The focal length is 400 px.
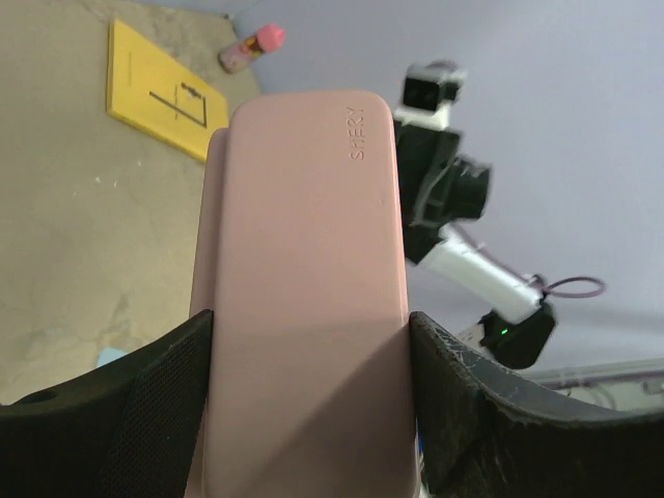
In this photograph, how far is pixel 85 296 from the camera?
430 mm

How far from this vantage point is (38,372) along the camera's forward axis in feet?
1.223

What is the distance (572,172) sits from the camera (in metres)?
0.799

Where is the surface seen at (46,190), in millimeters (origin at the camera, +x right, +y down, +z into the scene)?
(-307, -65, 420)

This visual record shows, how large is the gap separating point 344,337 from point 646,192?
35.03 inches

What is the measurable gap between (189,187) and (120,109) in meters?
0.140

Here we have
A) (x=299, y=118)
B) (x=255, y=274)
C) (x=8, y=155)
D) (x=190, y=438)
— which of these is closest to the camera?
(x=190, y=438)

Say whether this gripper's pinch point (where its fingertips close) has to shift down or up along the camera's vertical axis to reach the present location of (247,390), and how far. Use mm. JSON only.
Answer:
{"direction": "down", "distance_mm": 20}

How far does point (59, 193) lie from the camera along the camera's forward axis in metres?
0.432

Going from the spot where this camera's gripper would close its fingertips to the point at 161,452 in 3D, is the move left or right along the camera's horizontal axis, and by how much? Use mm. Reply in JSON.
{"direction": "left", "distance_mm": 32}

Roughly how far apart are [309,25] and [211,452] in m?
0.898

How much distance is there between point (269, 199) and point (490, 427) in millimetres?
107

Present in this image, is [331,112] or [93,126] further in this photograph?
[93,126]

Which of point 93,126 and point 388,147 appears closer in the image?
point 388,147

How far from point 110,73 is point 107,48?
0.148ft

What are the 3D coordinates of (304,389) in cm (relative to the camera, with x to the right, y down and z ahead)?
(-1.1, 4.5, 13.2)

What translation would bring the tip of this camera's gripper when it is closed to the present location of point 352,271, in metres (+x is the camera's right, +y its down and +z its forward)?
(0.013, -0.018, -0.006)

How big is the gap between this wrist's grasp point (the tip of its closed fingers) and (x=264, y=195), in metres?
0.050

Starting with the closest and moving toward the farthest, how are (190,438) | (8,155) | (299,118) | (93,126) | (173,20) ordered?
(190,438) → (299,118) → (8,155) → (93,126) → (173,20)

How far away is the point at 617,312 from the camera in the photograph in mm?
879

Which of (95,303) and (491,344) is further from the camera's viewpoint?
(491,344)

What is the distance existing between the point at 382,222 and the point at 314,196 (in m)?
0.027

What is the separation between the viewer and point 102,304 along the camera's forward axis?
0.444 metres

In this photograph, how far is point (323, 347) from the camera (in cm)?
13.5

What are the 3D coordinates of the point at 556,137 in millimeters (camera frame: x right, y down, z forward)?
(430, -225, 783)

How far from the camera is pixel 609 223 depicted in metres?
0.815

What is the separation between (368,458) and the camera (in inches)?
4.93
